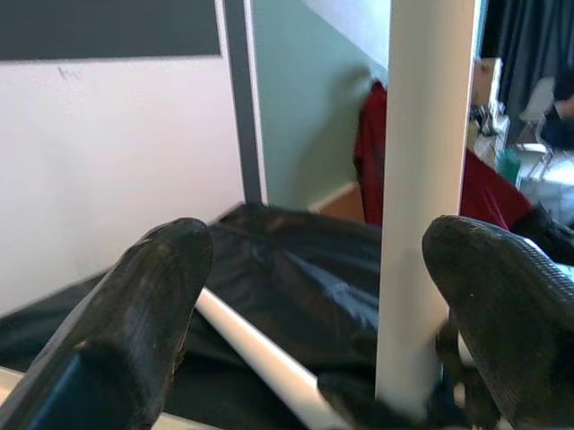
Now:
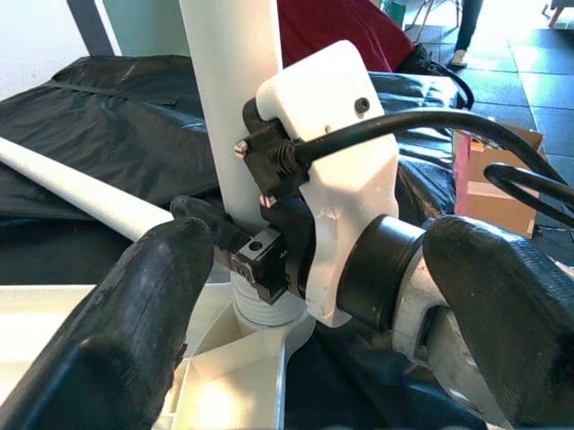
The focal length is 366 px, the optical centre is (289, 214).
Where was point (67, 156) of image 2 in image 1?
[224, 293]
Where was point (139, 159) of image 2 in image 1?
[284, 310]
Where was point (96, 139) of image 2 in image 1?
[248, 282]
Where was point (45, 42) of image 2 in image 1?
[221, 196]
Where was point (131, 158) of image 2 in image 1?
[277, 308]
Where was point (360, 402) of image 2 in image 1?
out of view
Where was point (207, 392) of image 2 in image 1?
out of view
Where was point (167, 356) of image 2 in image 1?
on the gripper
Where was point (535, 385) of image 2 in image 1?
on the gripper
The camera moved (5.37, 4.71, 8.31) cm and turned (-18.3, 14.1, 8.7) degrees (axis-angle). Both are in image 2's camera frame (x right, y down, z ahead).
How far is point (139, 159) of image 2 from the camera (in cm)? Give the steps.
Same point in image 1: (284, 310)
Lens distortion: small
With the camera's turn undone = (284, 310) rotated by (18.3, -14.1, -8.7) degrees = (199, 198)
Shift in x = 199 - 139 = 60 px
Pixels from centre = 199 - 289 = -90 px
Depth = (focal length * move right - pixels from centre * move ahead) / shift = (366 * 5.37 - (-90) * 8.31) / 60 = (1965.42 - (-747.9)) / 60 = 2713.32 / 60 = 45.2 cm
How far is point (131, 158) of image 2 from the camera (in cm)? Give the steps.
Same point in image 1: (277, 308)
Lens distortion: small
With the camera's turn undone = (277, 308) rotated by (18.3, -14.1, -8.7) degrees = (191, 198)
Shift in x = 191 - 131 = 60 px
Pixels from centre = 191 - 289 = -98 px
Depth = (focal length * move right - pixels from centre * move ahead) / shift = (366 * 5.37 - (-98) * 8.31) / 60 = (1965.42 - (-814.38)) / 60 = 2779.8 / 60 = 46.3 cm
